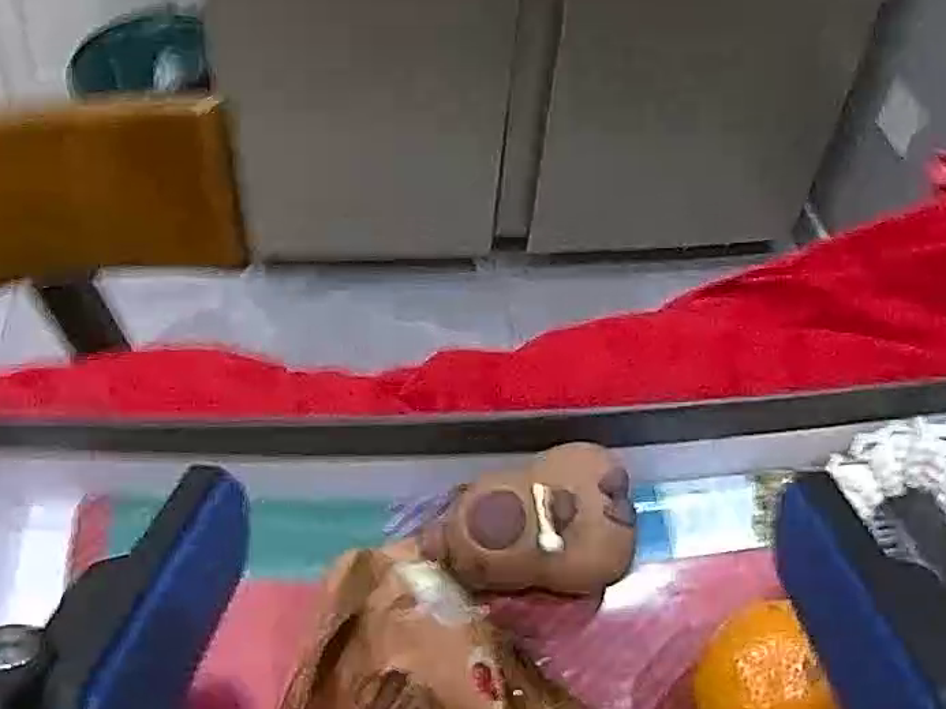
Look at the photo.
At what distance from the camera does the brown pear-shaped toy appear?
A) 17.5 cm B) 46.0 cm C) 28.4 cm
A
